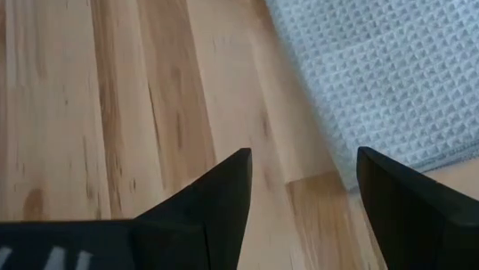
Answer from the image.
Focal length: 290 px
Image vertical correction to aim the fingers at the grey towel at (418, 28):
Up
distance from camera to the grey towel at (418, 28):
0.20 metres
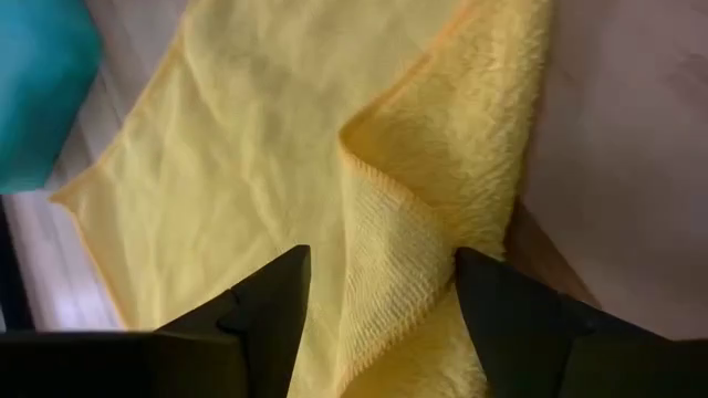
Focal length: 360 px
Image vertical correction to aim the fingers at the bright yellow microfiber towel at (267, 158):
Up
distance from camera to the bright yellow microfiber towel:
0.17 metres
